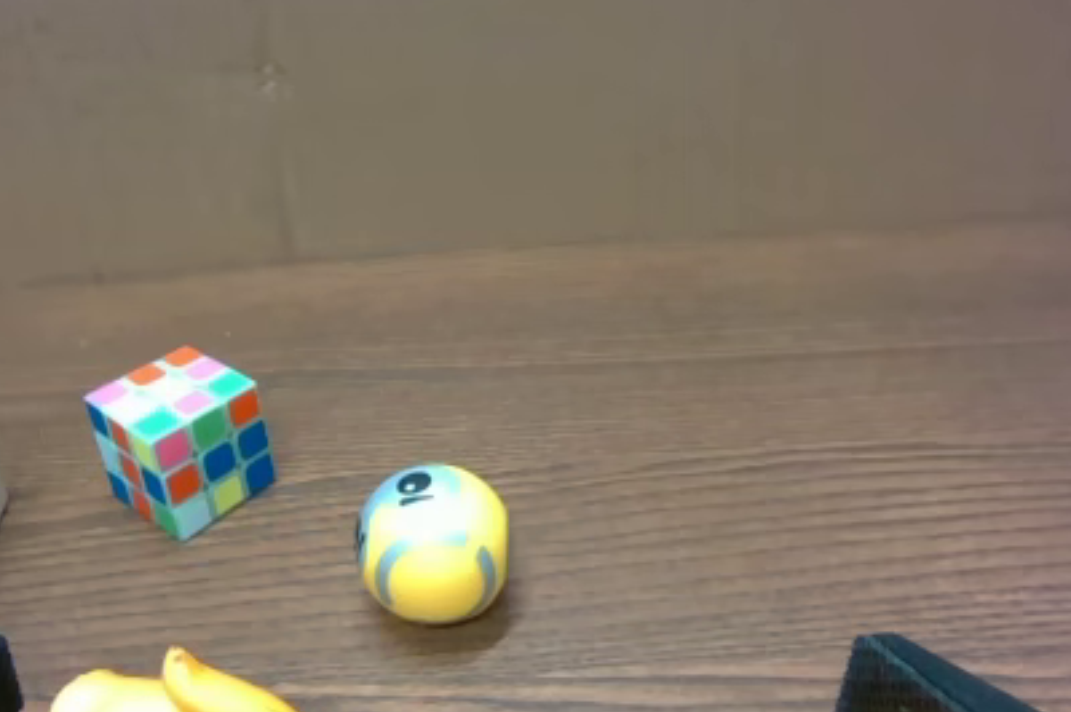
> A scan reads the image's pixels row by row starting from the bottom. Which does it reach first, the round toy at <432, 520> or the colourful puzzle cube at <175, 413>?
the round toy
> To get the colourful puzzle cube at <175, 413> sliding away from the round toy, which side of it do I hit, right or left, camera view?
right
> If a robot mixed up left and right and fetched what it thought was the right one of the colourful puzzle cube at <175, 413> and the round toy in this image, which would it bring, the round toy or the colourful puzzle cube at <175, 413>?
the colourful puzzle cube
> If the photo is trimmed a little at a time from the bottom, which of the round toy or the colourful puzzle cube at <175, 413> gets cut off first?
the round toy
